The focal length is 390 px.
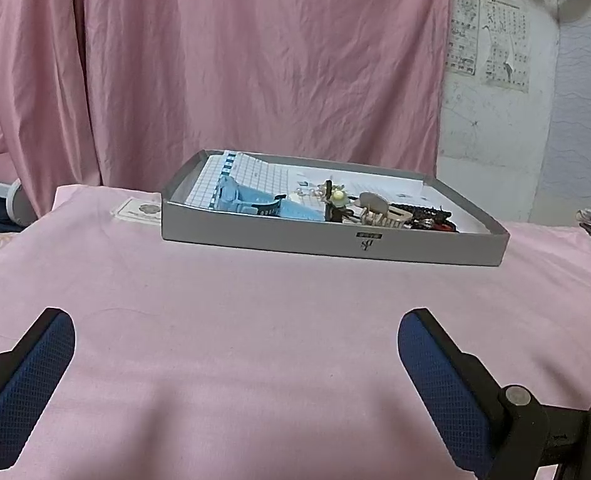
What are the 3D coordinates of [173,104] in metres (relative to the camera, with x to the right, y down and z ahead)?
(-0.300, -0.340, 0.884)

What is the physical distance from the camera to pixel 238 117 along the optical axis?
89.9 centimetres

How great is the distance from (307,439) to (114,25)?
34.60 inches

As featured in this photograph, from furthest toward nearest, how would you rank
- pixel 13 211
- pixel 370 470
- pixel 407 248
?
pixel 13 211
pixel 407 248
pixel 370 470

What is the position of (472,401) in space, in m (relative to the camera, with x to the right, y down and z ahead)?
(0.040, 0.036, 0.074)

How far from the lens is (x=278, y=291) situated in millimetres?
278

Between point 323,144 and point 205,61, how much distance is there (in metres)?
0.357

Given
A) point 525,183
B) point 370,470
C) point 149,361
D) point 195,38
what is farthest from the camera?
point 525,183

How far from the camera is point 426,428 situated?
17.2 cm

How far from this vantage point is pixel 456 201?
1.589 feet

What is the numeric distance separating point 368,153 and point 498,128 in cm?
48.2

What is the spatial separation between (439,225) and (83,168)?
2.431 ft

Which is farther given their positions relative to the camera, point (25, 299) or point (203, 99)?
point (203, 99)

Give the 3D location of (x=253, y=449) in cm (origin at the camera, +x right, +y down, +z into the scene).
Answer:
(-1.5, 9.3, 15.1)

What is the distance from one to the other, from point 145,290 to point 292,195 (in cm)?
27.3

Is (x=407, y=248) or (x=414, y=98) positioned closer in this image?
(x=407, y=248)

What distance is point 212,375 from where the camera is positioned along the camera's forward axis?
0.190 meters

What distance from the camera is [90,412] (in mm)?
148

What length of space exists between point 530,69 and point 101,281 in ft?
4.276

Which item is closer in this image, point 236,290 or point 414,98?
point 236,290

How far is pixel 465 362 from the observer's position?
8.6 centimetres

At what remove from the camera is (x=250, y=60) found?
0.843 m

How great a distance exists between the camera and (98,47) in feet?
2.283
